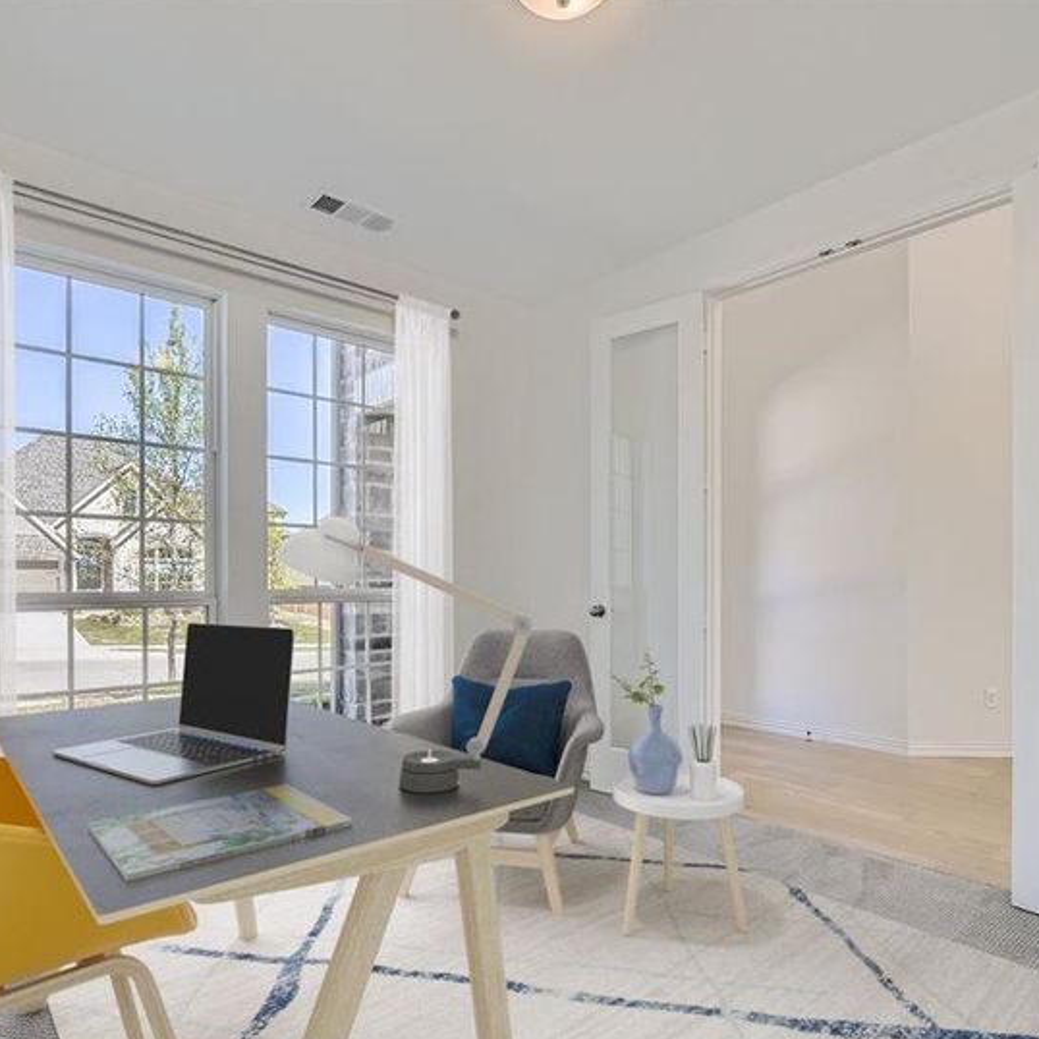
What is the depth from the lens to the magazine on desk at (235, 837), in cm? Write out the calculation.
Opposite edges: (104, 855), (333, 807)
Actual size parallel to the image plane ≈ 35.2 cm
Size in the image = √((333 - 104)² + (855 - 807)²) = 234 px
Focal length ≈ 740 px
Distance from the camera = focal length · actual size / size in the image = 740 · 35.2 / 234 = 111.3 cm
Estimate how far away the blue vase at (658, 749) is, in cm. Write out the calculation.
Opposite edges: (659, 703), (640, 793)
Actual size parallel to the image plane ≈ 28.9 cm
Size in the image = √((659 - 640)² + (793 - 703)²) = 92 px
Distance from the camera = focal length · actual size / size in the image = 740 · 28.9 / 92 = 232.5 cm
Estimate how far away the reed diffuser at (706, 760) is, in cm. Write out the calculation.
Opposite edges: (704, 723), (705, 798)
Actual size parallel to the image plane ≈ 23.6 cm
Size in the image = √((705 - 704)² + (798 - 723)²) = 75 px
Distance from the camera = focal length · actual size / size in the image = 740 · 23.6 / 75 = 232.9 cm
